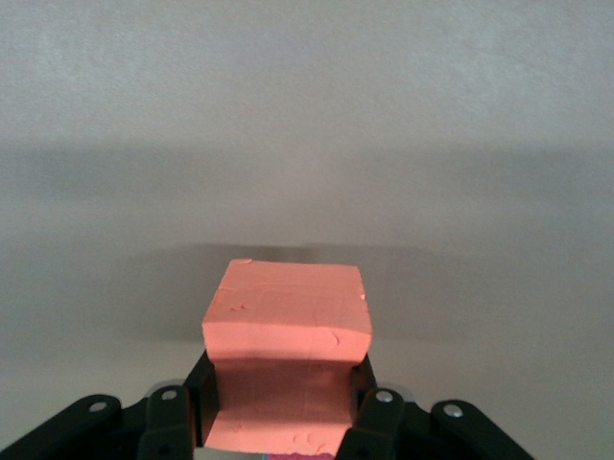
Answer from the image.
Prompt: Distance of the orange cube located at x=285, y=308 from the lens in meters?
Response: about 0.138 m

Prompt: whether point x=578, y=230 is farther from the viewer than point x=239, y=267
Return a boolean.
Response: true

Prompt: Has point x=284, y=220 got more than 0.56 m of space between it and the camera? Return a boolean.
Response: false

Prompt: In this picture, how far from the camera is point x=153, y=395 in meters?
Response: about 0.116 m

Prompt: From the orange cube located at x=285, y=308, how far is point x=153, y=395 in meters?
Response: about 0.051 m

